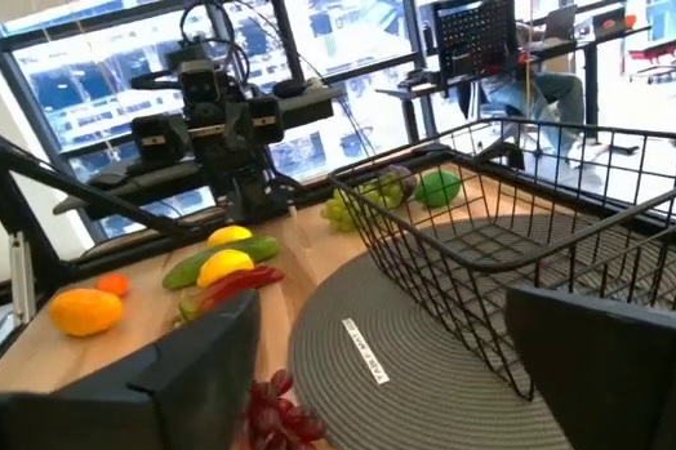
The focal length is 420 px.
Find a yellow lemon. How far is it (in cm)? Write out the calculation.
Position in the image: (227, 262)
Edges: (199, 274), (248, 255)
Span in the image = √((248 - 199)² + (274 - 255)²) = 53 px
Actual span ≈ 6.5 cm
Distance from the camera = focal length · actual span / span in the image = 420 · 6.5 / 53 = 51.5 cm
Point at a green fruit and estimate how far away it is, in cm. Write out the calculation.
Position in the image: (439, 186)
Edges: (428, 207), (447, 172)
Span in the image = √((447 - 428)² + (207 - 172)²) = 40 px
Actual span ≈ 5.9 cm
Distance from the camera = focal length · actual span / span in the image = 420 · 5.9 / 40 = 62.0 cm
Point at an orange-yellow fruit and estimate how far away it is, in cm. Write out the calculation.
Position in the image: (84, 308)
Edges: (49, 312), (121, 312)
Span in the image = 121 - 49 = 72 px
Actual span ≈ 8.6 cm
Distance from the camera = focal length · actual span / span in the image = 420 · 8.6 / 72 = 50.2 cm
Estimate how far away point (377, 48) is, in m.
2.804
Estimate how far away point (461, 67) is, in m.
2.015
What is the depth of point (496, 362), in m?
0.321
